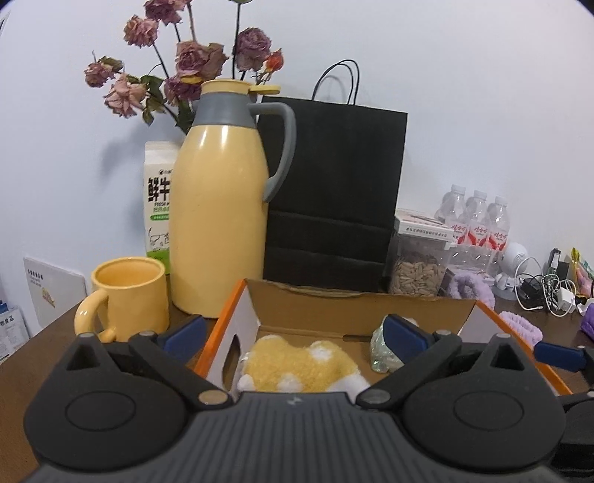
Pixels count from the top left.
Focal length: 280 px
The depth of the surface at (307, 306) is 13.1 in.
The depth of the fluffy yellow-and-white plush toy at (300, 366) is 8.0 in.
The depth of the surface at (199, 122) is 12.3 in.
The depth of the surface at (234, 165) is 12.4 in.
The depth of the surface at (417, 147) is 20.3 in.
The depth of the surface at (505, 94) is 17.5 in.
